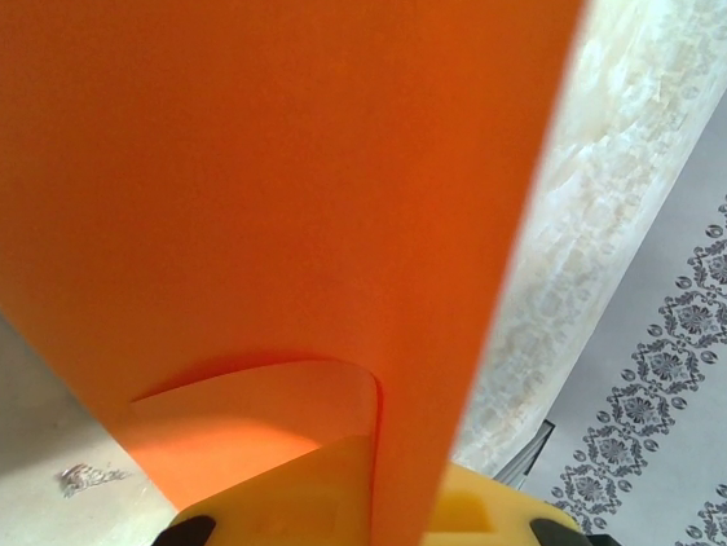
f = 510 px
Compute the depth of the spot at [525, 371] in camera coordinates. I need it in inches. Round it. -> Roughly 13 inches.
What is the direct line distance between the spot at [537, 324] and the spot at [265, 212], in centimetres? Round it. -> Roughly 24 centimetres.
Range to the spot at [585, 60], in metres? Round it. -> Roughly 0.17 metres.
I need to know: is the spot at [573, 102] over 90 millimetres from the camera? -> Yes.
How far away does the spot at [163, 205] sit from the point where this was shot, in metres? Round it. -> Roughly 0.07 metres.
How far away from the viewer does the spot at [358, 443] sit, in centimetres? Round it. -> Roughly 9 centimetres.
